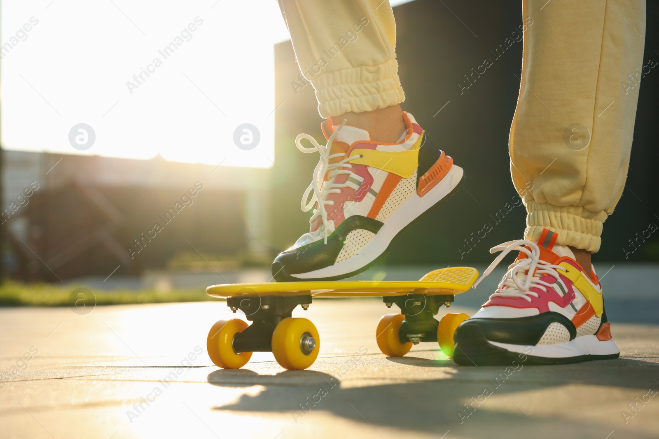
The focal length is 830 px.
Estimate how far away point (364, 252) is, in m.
1.070
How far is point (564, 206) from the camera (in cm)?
102.3
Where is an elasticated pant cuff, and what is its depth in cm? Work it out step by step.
Position in the image: (358, 89)
Opposite edges: (316, 96), (400, 82)
Span in the image = √((400 - 316)² + (96 - 82)²) = 85 px
Physical span ≈ 11.2 cm
Distance from the camera = focal length · physical span / span in the image = 830 · 11.2 / 85 = 109.4 cm
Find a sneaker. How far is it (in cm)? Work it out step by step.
Position in the image: (364, 199)
Opposite edges: (275, 279), (428, 139)
Span in the image = √((428 - 275)² + (279 - 139)²) = 207 px
Physical span ≈ 27.4 cm
Distance from the camera = focal length · physical span / span in the image = 830 · 27.4 / 207 = 109.9 cm
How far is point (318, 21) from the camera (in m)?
1.067
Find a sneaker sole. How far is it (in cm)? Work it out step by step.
Position in the image: (387, 231)
Opposite edges: (287, 280), (464, 176)
Span in the image = √((464 - 287)² + (280 - 176)²) = 205 px
Physical span ≈ 27.4 cm
Distance from the camera = focal length · physical span / span in the image = 830 · 27.4 / 205 = 110.9 cm
